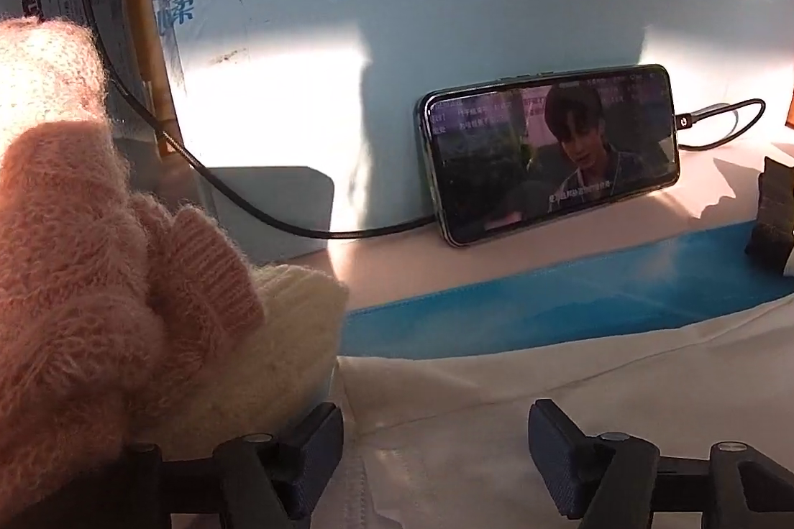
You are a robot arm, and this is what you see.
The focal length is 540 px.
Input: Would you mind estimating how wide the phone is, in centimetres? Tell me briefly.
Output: It measures about 7.5 centimetres.
